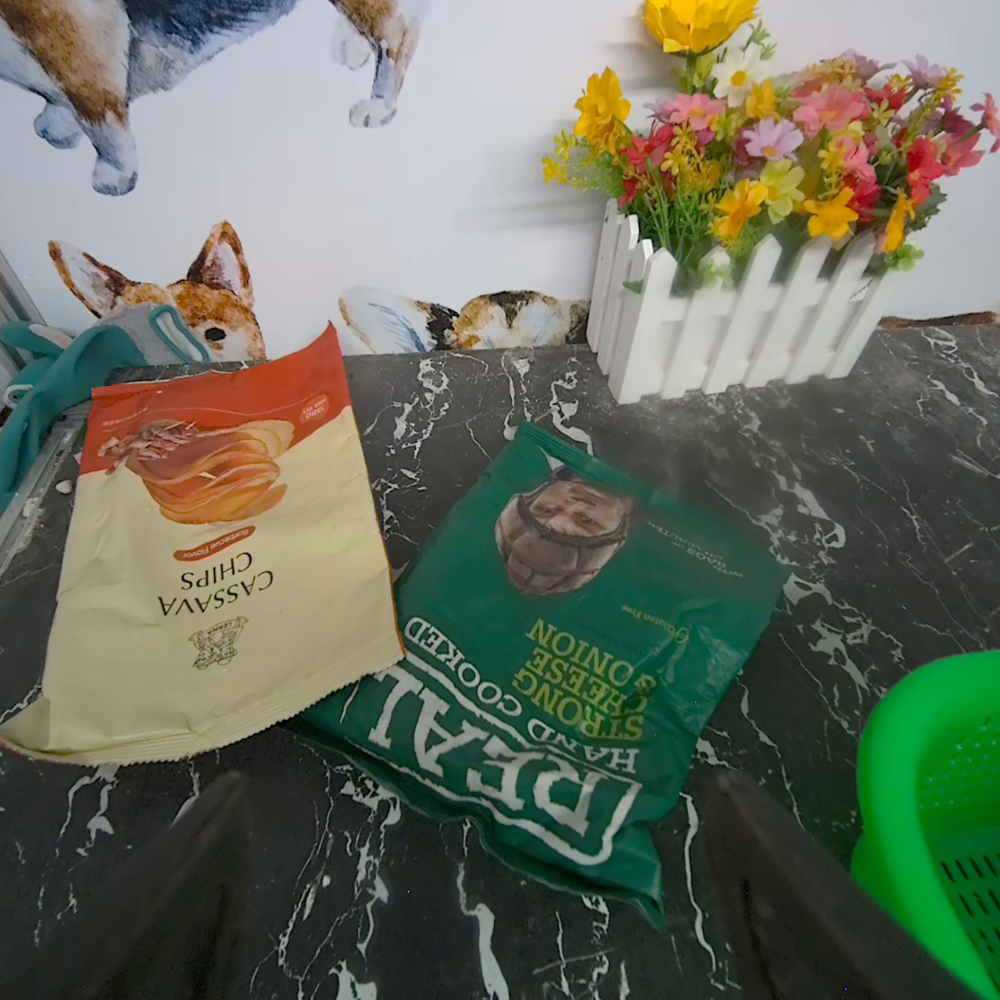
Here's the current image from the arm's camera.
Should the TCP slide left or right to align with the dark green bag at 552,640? right
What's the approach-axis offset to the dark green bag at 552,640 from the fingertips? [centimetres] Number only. 16.5
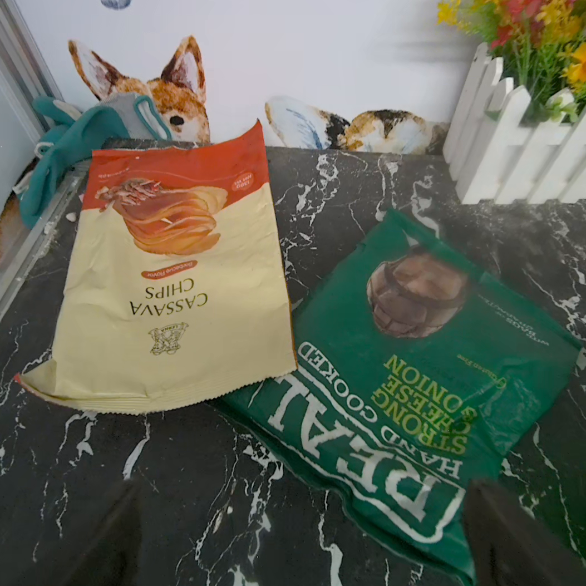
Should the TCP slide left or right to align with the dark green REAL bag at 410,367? right
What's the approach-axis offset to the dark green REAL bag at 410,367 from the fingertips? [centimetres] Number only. 15.2
